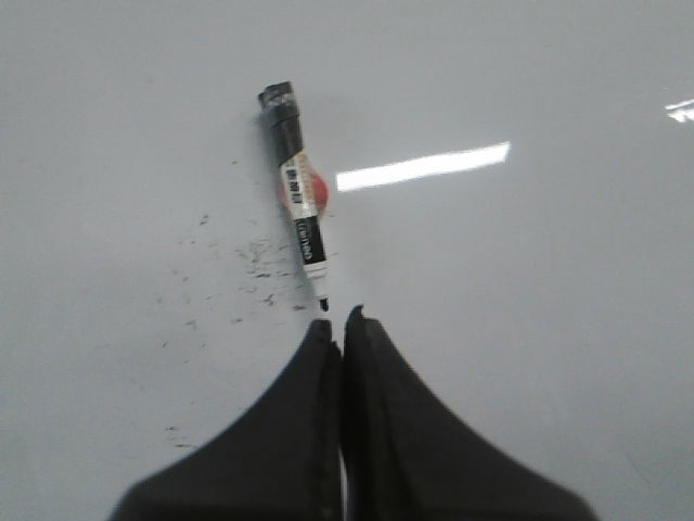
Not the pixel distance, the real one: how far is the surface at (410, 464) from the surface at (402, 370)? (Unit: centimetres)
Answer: Around 3.2 centimetres, point to point.
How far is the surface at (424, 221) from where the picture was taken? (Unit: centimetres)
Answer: Estimated at 34.6 centimetres.
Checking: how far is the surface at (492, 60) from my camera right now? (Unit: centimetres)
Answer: I'd say 34.3 centimetres.
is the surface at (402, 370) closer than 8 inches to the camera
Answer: Yes.
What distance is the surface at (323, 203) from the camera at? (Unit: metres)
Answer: About 0.329 metres from the camera.
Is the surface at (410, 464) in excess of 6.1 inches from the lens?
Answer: No.
